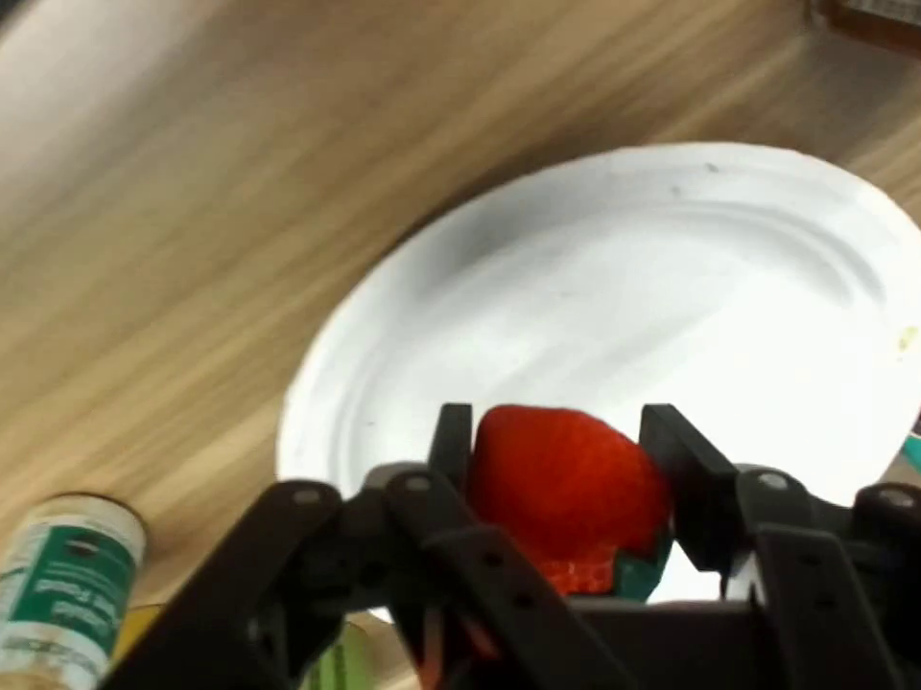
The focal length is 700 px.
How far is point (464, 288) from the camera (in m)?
0.19
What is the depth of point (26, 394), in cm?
21.8
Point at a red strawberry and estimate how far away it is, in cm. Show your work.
Position in the image: (565, 485)
Edge pixels: (486, 413), (639, 556)
Apparent size = √((639 - 486)² + (556 - 413)²) = 209 px
Actual size ≈ 4.5 cm
Depth = focal length · actual size / apparent size = 700 · 4.5 / 209 = 15.1 cm
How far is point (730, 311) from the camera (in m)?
0.23
